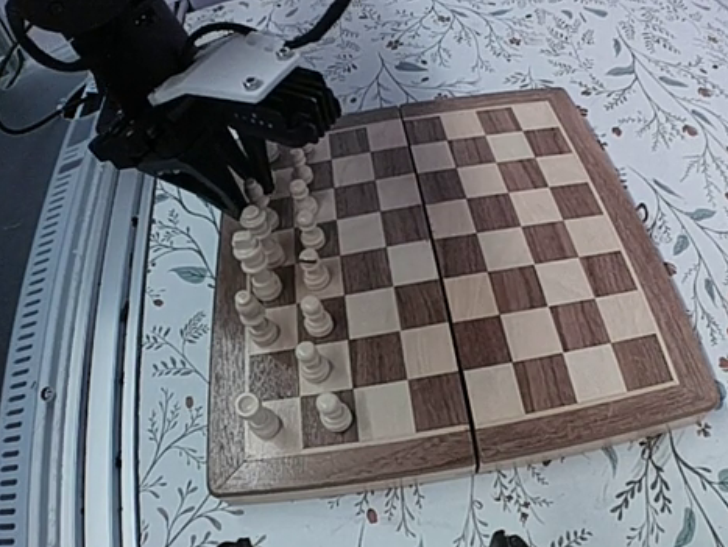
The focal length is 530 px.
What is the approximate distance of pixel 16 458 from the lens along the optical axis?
1.004ft

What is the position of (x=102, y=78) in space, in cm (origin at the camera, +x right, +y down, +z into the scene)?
(-13.9, -10.5, 24.8)

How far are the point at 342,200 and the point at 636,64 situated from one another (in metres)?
0.346

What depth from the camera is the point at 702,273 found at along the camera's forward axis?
0.318 meters

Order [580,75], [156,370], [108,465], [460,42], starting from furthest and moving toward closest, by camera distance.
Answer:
[460,42]
[580,75]
[156,370]
[108,465]

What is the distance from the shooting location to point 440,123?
1.305 ft

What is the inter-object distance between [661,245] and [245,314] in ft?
0.936

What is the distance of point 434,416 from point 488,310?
71 millimetres

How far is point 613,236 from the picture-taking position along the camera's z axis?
31.8cm

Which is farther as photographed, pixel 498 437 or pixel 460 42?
pixel 460 42

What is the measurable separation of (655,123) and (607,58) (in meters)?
0.107

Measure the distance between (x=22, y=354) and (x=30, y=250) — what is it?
0.115 meters

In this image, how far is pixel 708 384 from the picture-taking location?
0.824ft

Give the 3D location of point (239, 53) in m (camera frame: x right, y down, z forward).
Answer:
(-0.061, -0.109, 0.243)

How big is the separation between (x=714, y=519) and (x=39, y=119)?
76.8cm

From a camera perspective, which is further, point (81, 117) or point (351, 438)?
point (81, 117)

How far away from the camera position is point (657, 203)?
35.8 cm

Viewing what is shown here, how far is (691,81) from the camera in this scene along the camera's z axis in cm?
43.9

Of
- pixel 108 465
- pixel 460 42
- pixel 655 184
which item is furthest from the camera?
pixel 460 42

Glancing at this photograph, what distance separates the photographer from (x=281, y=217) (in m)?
0.365

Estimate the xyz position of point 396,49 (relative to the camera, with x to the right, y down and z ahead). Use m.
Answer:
(0.034, -0.232, 0.516)

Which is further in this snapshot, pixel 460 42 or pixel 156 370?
pixel 460 42

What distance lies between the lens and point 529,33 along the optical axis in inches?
20.10
